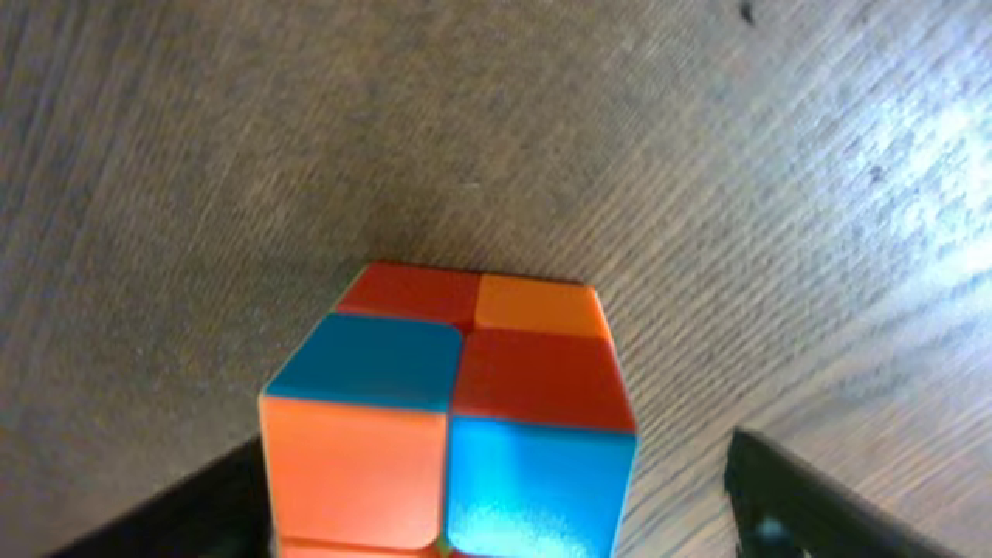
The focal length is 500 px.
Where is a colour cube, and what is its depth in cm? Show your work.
Pixel: (450, 428)
Endpoints: (261, 410), (630, 410)
Size in the image = 630 - 261 = 369 px
Physical size: about 4.8 cm
Depth = focal length * physical size / size in the image = 500 * 4.8 / 369 = 6.5 cm
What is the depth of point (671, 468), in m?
0.13
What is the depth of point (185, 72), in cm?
9.8
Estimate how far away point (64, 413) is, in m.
0.13
